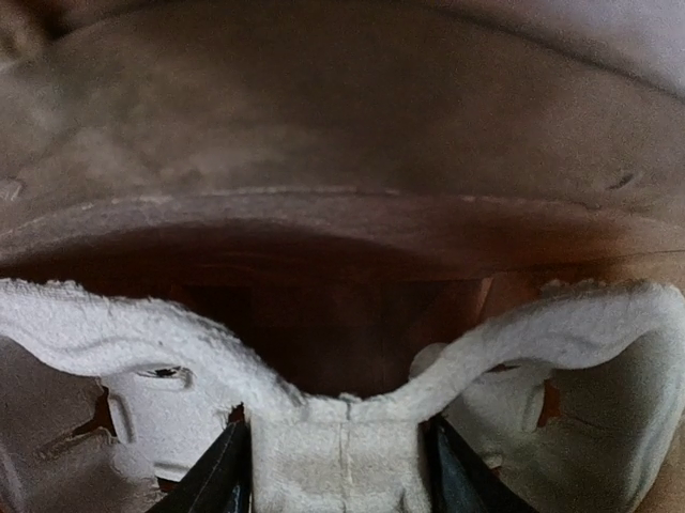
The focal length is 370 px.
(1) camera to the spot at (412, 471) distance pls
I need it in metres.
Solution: 0.07 m
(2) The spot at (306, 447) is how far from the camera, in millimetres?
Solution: 68 mm
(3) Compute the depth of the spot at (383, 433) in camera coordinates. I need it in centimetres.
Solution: 7 cm
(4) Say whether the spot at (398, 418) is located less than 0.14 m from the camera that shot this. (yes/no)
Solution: yes
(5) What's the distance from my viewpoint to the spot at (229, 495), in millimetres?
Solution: 73 mm
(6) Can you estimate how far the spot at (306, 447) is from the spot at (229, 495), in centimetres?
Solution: 3 cm
